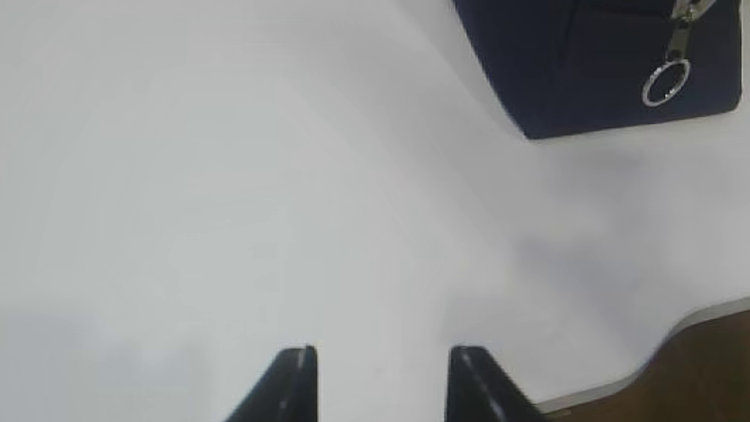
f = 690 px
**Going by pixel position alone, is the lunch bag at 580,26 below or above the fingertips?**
above

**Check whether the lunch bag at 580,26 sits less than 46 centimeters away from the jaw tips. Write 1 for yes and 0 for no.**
1

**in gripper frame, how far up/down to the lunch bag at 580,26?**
up 3.2 centimeters

